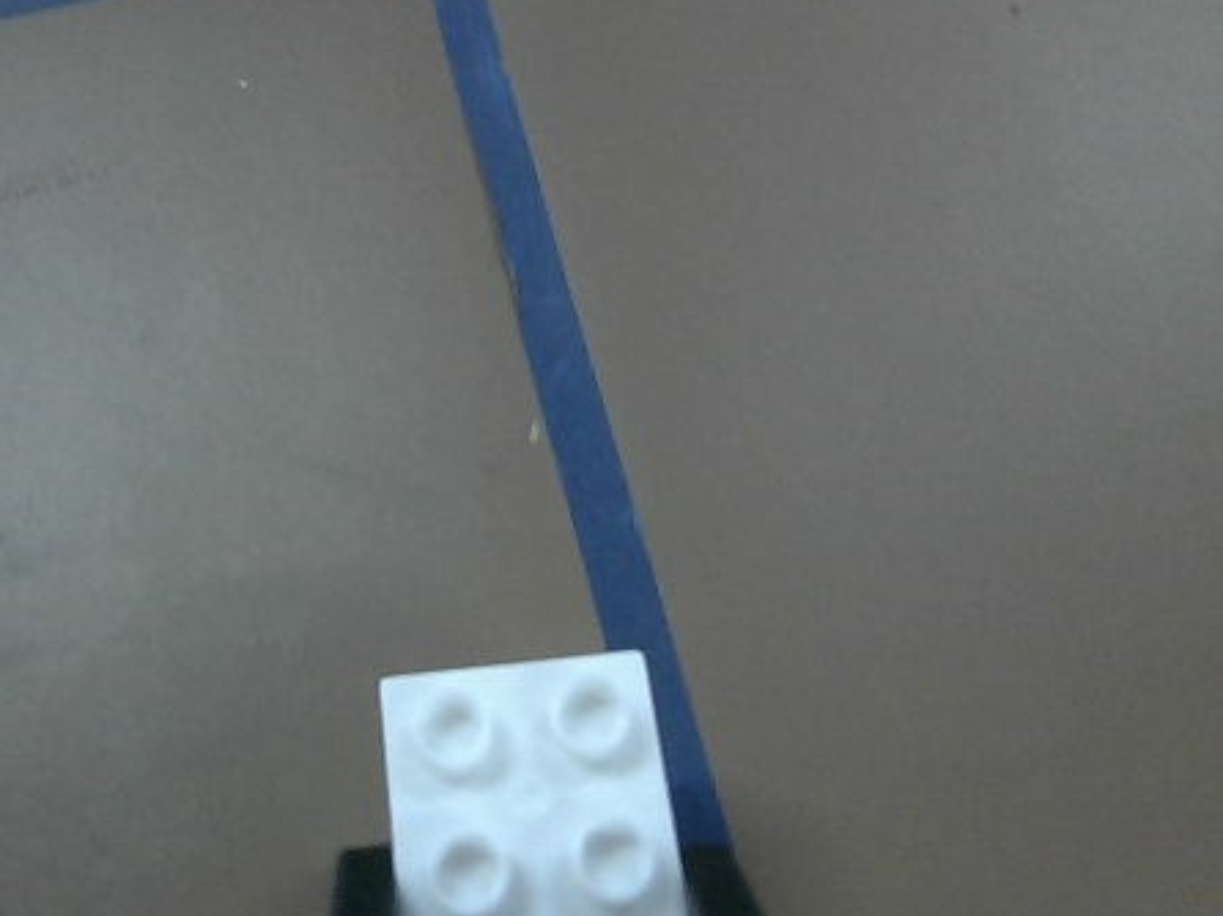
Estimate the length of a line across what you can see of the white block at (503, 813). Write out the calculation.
Actual size ≈ 3.1 cm
Edges: (392, 826), (667, 794)
Apparent size = √((667 - 392)² + (826 - 794)²) = 277 px
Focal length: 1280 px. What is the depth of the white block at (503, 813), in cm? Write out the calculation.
Distance = focal length · actual size / apparent size = 1280 · 3.1 / 277 = 14.3 cm
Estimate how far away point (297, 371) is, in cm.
21.2
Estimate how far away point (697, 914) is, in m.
0.140
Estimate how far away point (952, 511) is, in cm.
19.5
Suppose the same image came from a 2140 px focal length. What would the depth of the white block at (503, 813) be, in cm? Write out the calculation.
Distance = focal length · actual size / apparent size = 2140 · 3.1 / 277 = 23.9 cm
